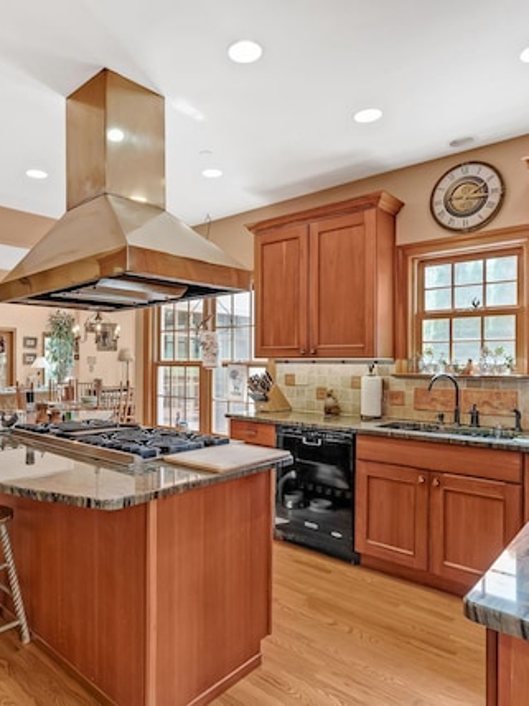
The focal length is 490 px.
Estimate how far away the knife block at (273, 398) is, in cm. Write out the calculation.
Edges: (255, 406), (291, 406)
Real size ≈ 30.9 cm
Apparent size = 291 - 255 = 36 px
Depth = focal length × real size / apparent size = 490 × 30.9 / 36 = 420.6 cm
